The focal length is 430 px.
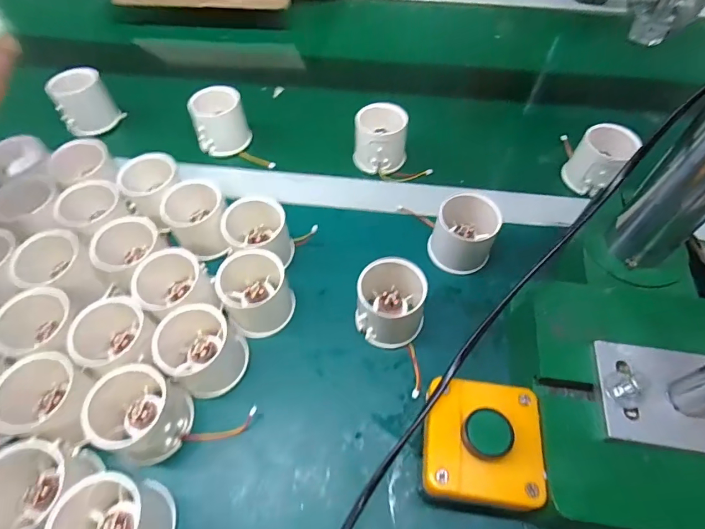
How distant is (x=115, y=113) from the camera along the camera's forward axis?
49.7 centimetres

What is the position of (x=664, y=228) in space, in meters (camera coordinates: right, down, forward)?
(0.218, -0.025, 0.297)

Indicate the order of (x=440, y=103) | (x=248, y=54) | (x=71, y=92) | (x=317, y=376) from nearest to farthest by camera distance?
(x=317, y=376)
(x=71, y=92)
(x=248, y=54)
(x=440, y=103)

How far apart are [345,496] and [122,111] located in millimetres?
481

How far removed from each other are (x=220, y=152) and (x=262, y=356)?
9.84 inches

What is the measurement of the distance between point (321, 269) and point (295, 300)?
38 millimetres

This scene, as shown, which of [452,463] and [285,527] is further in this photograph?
[285,527]

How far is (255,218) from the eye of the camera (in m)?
0.395

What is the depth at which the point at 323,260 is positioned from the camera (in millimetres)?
392

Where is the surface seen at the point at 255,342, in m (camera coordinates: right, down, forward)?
(-0.079, 0.064, 0.346)

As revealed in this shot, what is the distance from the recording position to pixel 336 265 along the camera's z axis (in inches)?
15.33

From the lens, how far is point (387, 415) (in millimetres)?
320

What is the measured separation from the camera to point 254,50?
2.331ft

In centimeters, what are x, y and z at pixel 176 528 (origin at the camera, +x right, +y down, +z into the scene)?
(-11.6, 17.4, 28.3)

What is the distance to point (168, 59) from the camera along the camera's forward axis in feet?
2.245

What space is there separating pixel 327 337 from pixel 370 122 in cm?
22.3

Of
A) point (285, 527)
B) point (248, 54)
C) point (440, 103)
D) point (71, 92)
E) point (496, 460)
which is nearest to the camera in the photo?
point (496, 460)

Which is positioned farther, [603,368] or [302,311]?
[302,311]

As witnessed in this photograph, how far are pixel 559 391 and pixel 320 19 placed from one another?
660mm

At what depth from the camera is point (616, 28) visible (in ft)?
2.113

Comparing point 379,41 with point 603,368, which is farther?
point 379,41

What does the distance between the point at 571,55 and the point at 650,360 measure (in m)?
0.633

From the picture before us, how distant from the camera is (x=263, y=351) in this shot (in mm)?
345
